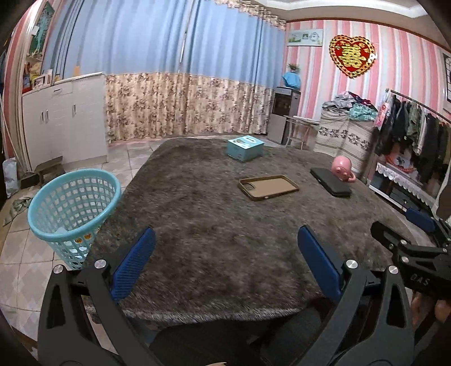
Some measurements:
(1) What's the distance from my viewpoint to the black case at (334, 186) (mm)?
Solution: 440
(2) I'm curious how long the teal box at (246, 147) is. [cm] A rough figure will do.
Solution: 13
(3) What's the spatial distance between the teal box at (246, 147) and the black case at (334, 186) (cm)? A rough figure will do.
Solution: 29
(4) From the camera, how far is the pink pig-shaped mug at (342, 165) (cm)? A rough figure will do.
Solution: 48
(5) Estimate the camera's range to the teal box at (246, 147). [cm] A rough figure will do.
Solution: 51
